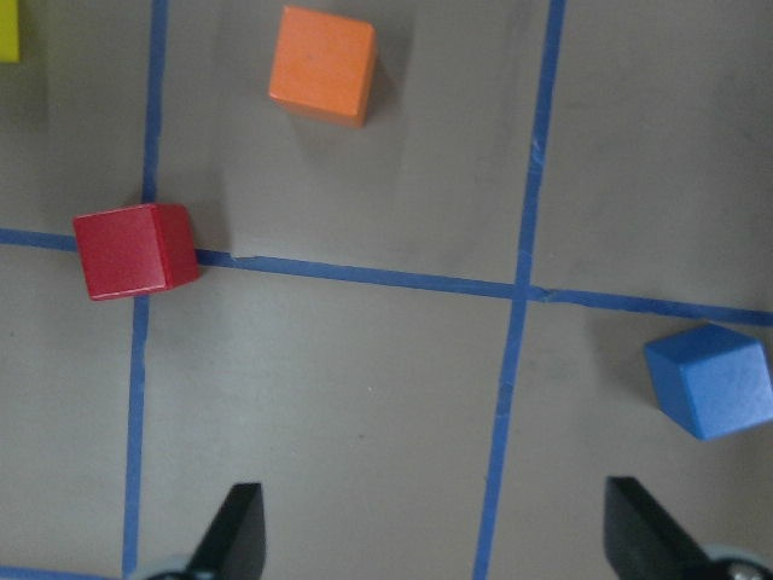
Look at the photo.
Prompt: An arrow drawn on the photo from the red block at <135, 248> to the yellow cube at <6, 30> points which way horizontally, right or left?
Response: Left.

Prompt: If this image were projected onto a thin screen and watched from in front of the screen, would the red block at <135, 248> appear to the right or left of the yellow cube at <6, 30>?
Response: Right.

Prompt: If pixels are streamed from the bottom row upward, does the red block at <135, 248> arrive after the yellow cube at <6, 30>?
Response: No.

